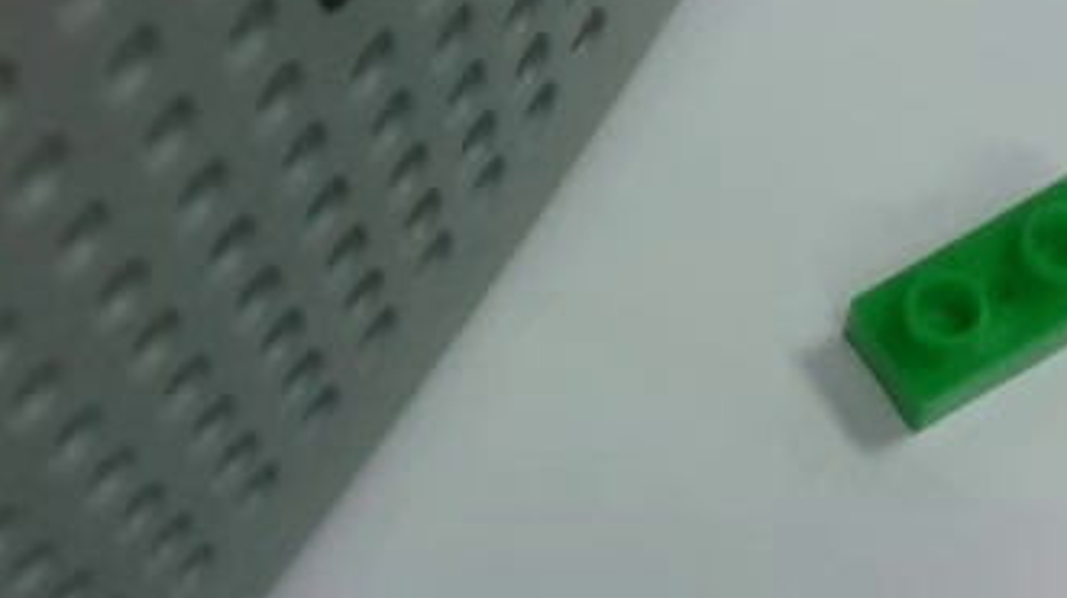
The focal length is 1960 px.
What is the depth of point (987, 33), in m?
0.250
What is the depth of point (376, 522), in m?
0.237
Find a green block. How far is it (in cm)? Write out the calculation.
Position in the image: (1049, 269)
Edge pixels: (960, 237), (1033, 363)
Span in the image = sqrt((1033 - 960)**2 + (363 - 237)**2) = 146 px
Real span ~ 1.7 cm
Distance from the camera = focal length * real span / span in the image = 1960 * 1.7 / 146 = 22.8 cm
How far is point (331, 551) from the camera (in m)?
0.236
